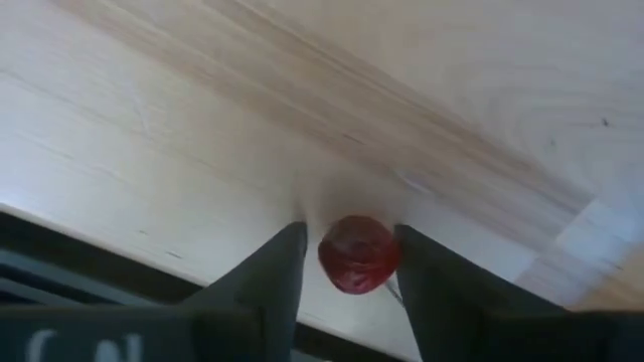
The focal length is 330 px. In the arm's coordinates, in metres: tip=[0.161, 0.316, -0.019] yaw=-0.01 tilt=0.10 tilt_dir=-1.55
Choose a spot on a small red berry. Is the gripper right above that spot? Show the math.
Small red berry: pixel (357, 254)
Where the gripper would land: (353, 236)
Gap right in the image ~ 0.000 m
Gap up in the image ~ 0.007 m (measured parallel to the ground, though from here the point appears below the landing spot)
Image right, in the arm's axes = (cos(yaw), sin(yaw)) = (cos(-0.01), sin(-0.01)) = (1.000, -0.010)
Image up, in the arm's axes = (-sin(yaw), cos(yaw)) = (0.010, 1.000)
Move = gap right * image right + gap up * image up = 0.000 * (1.000, -0.010) + 0.007 * (0.010, 1.000) = (0.000, 0.007) m
Goal = tip + move = (0.161, 0.316) + (0.000, 0.007) = (0.161, 0.323) m
Distance to move = sqrt(0.000**2 + 0.007**2) = 0.007 m
Lined up (within 0.02 m)? 0.007 < 0.02, so yes
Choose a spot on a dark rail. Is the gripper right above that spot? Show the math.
Dark rail: pixel (122, 293)
Where the gripper would land: (353, 236)
Gap right in the image ~ -0.083 m
Gap up in the image ~ -0.023 m
Image right, in the arm's axes = (cos(yaw), sin(yaw)) = (cos(-0.01), sin(-0.01)) = (1.000, -0.010)
Image up, in the arm's axes = (-sin(yaw), cos(yaw)) = (0.010, 1.000)
Move = gap right * image right + gap up * image up = -0.083 * (1.000, -0.010) + (-0.023) * (0.010, 1.000) = (-0.083, -0.022) m
Goal = tip + move = (0.161, 0.316) + (-0.083, -0.022) = (0.078, 0.294) m
Distance to move = sqrt((-0.083)**2 + (-0.022)**2) = 0.086 m
Lined up (within 0.02 m)? 0.086 >= 0.02, so no
